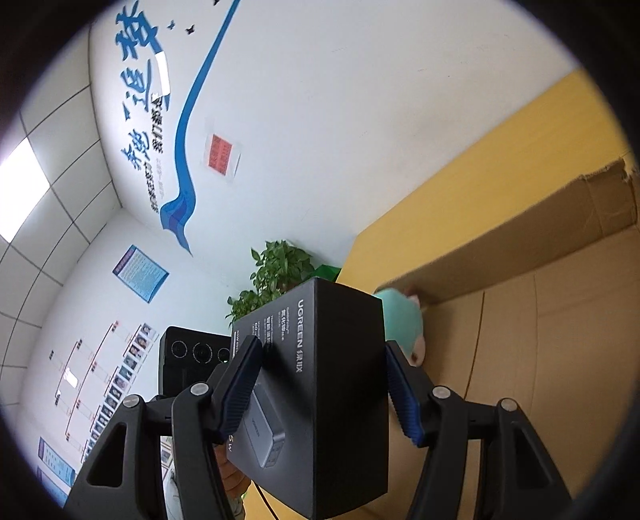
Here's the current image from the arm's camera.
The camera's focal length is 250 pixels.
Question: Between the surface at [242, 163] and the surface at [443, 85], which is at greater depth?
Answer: the surface at [242, 163]

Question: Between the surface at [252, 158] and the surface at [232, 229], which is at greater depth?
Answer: the surface at [232, 229]

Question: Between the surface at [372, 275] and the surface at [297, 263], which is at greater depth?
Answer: the surface at [297, 263]

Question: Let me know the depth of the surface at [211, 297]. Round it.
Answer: 89 in

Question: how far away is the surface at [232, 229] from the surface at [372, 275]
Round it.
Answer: 46 in

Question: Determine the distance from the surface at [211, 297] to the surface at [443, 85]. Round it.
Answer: 95 in

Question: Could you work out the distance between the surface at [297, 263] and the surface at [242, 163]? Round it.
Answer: 23 in

